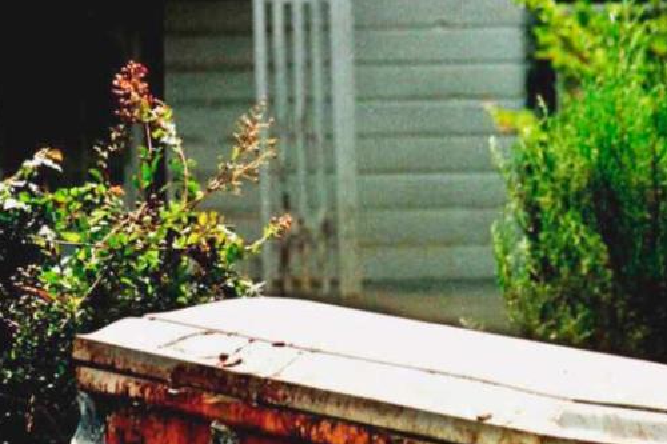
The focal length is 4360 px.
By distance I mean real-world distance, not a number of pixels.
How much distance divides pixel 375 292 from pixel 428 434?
1578cm

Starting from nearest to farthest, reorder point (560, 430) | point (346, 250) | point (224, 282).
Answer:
1. point (560, 430)
2. point (224, 282)
3. point (346, 250)

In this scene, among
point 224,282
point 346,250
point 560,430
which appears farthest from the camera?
point 346,250

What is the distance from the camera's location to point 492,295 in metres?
27.9

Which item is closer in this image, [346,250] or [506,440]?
[506,440]

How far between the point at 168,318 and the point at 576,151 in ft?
10.9

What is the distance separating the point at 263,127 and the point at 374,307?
9196 mm

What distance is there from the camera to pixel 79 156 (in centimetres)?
3174

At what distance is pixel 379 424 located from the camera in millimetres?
12967

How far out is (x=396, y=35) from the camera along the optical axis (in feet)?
95.6

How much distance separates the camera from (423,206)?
29205mm

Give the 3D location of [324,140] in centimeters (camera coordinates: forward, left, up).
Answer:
(2856, 6, 53)

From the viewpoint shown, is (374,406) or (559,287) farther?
(559,287)

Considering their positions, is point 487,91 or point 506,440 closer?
point 506,440

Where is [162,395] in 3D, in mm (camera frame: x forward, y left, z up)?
(15022, 590, -597)

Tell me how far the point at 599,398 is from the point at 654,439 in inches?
11.8

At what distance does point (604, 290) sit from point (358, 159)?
10.9m

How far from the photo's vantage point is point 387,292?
2848 centimetres

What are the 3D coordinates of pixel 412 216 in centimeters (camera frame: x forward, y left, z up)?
(2922, -53, 4)

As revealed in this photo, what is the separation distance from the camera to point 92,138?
3158 cm

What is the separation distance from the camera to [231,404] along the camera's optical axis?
14285mm

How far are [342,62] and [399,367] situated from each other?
1371 cm

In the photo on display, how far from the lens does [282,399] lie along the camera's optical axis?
1378 cm
